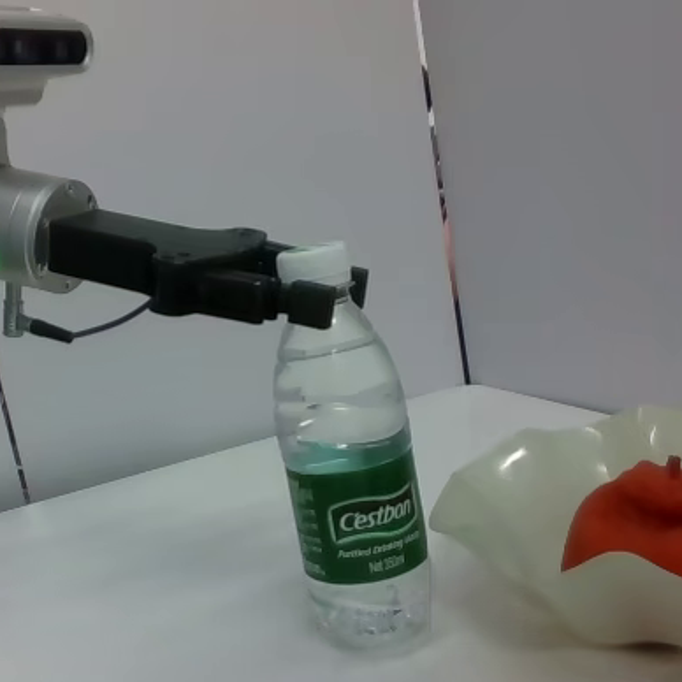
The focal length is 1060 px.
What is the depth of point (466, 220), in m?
0.902
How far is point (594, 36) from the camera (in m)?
0.704
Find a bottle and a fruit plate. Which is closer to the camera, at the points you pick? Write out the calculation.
Bottle: at (336, 391), depth ≈ 46.9 cm
Fruit plate: at (508, 505), depth ≈ 56.1 cm
Compare the depths: 46.9 < 56.1
Answer: bottle
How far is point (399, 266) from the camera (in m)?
0.929
